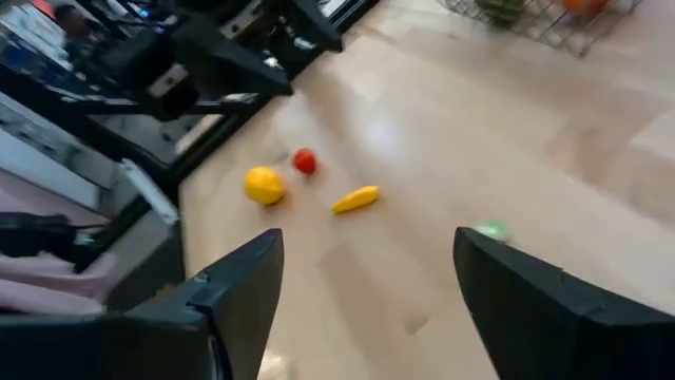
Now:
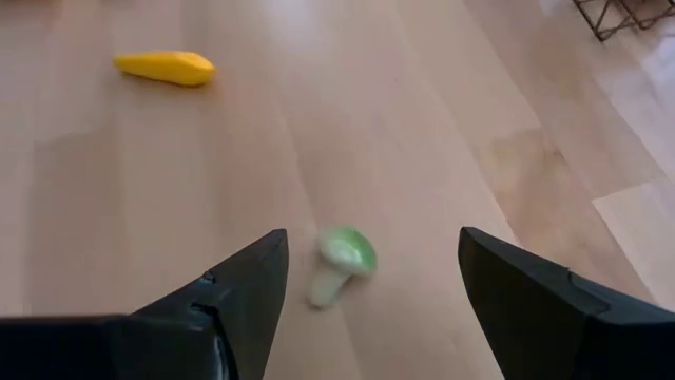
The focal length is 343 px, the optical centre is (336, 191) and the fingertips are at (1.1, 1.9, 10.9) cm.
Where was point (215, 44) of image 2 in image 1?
[369, 176]
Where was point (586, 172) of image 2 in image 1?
[617, 128]
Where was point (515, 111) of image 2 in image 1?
[548, 123]
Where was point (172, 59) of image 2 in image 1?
[358, 194]
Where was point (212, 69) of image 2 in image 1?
[377, 189]
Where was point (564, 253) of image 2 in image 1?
[632, 178]
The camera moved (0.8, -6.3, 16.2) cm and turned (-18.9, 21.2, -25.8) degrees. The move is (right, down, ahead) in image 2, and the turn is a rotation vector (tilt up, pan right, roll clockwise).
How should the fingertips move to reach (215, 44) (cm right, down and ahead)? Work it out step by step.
Match in image 1: (369, 176)
Lens distortion: small
Without the rotation = (369, 176) rotated by (18.9, -21.2, 25.8) degrees = (272, 45)
Parallax in x = 272 − 215 = 57 px
Pixels from centre = 272 − 336 = -64 px
Depth = (focal length × move right − pixels from centre × move ahead) / parallax = (343 × 0.8 − (-64) × 16.2) / 57 = (274.4 − (-1036.8)) / 57 = 1311.2 / 57 = 23.0 cm
Right of the camera = (x − centre x) × depth / focal length = (215 − 336) × 23.0 / 343 = -8.1 cm
Down from the camera = (y − centre y) × depth / focal length = (44 − 191) × 23.0 / 343 = -9.9 cm
Offset = (right, down, depth) − fingertips = (-8.1, -9.9, 23.0) − (1.1, 1.9, 10.9) = (-9.2, -11.8, 12.1) cm
Between the fingers? no
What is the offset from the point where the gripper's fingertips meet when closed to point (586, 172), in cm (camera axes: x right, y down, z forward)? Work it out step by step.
Match in image 1: (617, 128)
Lens distortion: small
Without the rotation = (617, 128) rotated by (18.9, -21.2, 25.8) degrees = (482, 119)
Parallax in x = 482 − 586 = -104 px
Pixels from centre = 482 − 336 = 146 px
Depth = (focal length × move right − pixels from centre × move ahead) / parallax = (343 × 0.8 − 146 × 16.2) / (-104) = (274.4 − 2365.2) / (-104) = -2090.8 / (-104) = 20.1 cm
Right of the camera ≈ 14.8 cm
Down from the camera ≈ -1.1 cm
Offset = (right, down, depth) − fingertips = (14.8, -1.1, 20.1) − (1.1, 1.9, 10.9) = (13.7, -3.0, 9.2) cm
Between the fingers? no
